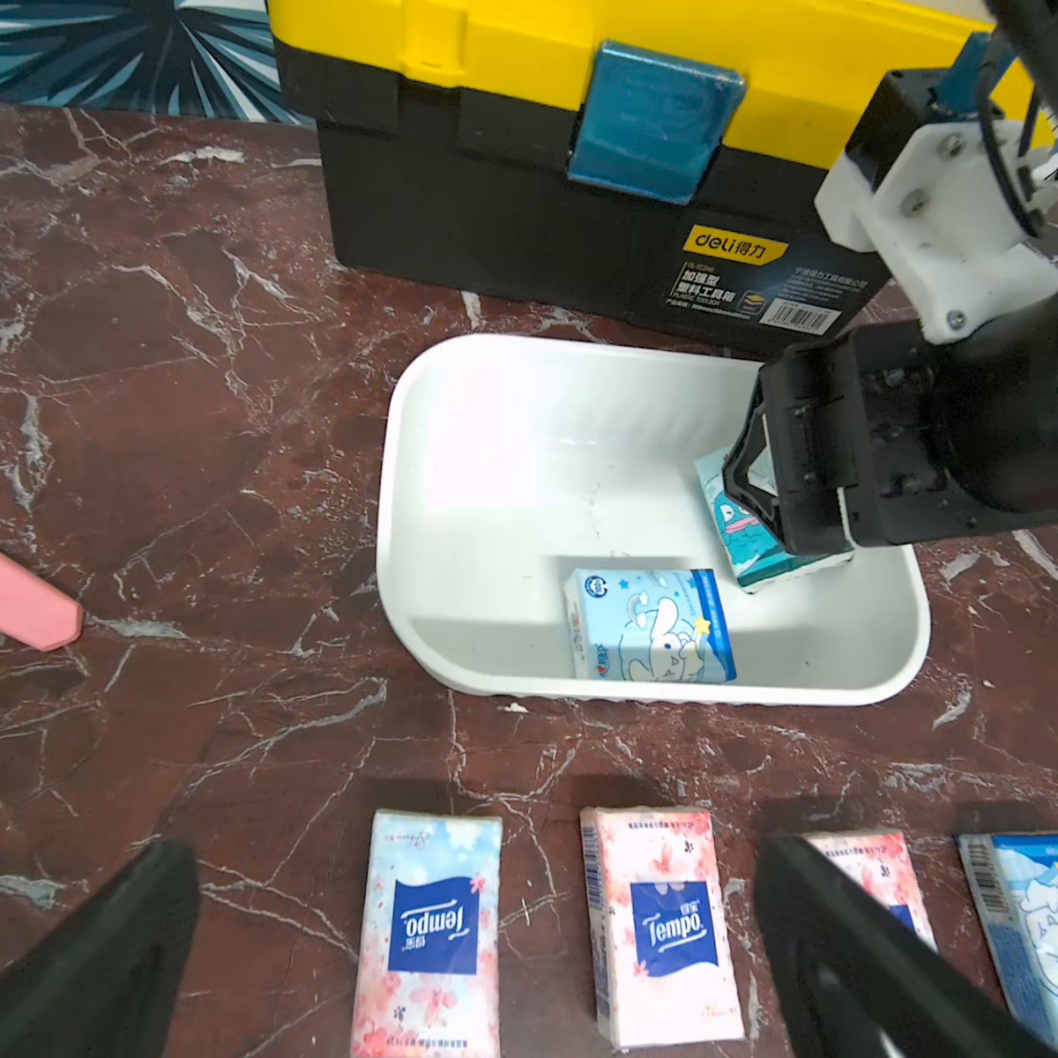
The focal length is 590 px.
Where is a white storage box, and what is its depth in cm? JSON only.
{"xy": [481, 459], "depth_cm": 33.9}
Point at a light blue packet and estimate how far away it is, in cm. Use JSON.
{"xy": [652, 625], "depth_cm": 27.9}
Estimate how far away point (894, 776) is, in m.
0.298
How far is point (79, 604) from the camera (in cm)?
28.3
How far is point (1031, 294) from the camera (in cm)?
18.2
